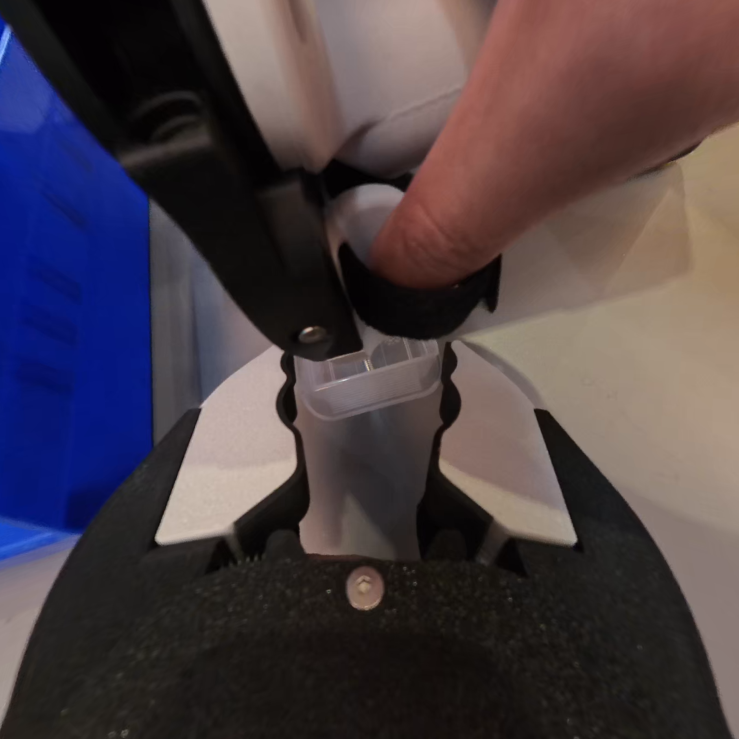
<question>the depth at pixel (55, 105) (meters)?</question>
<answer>I'd estimate 0.167m.</answer>
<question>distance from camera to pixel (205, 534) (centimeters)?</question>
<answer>Its depth is about 6.0cm.</answer>
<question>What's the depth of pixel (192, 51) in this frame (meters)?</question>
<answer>0.033m from the camera.</answer>
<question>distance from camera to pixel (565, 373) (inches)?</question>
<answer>Depth: 6.3in.</answer>
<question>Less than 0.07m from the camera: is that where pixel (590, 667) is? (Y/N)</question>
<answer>Y</answer>
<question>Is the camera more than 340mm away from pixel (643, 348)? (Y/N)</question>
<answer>N</answer>
